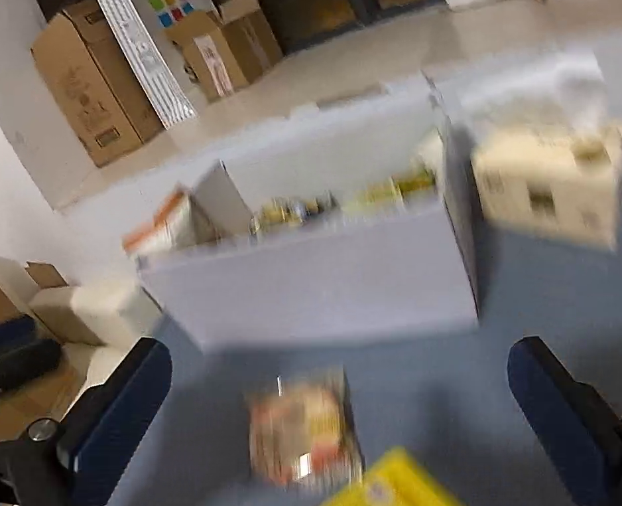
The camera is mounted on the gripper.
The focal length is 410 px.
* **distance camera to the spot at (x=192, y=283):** 340 millimeters
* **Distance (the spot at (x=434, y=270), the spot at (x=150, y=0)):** 892 millimeters
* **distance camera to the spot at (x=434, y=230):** 244 millimeters
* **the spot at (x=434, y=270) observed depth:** 266 millimeters
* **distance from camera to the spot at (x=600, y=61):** 320 millimeters
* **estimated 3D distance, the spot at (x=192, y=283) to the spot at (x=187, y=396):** 122 millimeters
